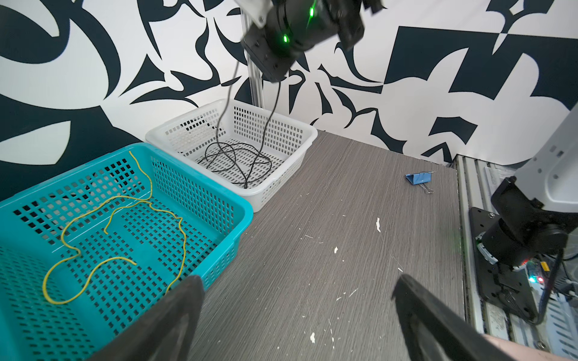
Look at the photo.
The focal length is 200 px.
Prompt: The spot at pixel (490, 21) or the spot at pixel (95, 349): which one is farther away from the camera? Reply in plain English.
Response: The spot at pixel (490, 21) is farther.

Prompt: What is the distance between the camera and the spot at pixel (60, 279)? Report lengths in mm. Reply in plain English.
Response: Depth: 324 millimetres.

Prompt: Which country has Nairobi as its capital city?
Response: Kenya

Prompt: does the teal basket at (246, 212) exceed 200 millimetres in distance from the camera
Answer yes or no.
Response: Yes.

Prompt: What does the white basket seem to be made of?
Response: It seems to be made of plastic.

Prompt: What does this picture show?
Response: It shows a tabletop with two plastic baskets holding cords, a blue binder clip, and parts of robot arms, in front of a black and white patterned backdrop.

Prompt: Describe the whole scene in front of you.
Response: A teal basket with yellow cord in it and a white basket with dark cable in it sit on a worn, brownish-grey table. A blue binder clip lies on the table, and robotic equipment is visible at the top and on the right. Behind it all is a backdrop with bold black and white shapes.

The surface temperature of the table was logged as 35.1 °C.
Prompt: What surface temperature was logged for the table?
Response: The logged surface temperature was 35.1 °C.

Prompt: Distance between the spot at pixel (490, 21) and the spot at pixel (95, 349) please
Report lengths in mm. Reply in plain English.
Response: It's about 867 millimetres.

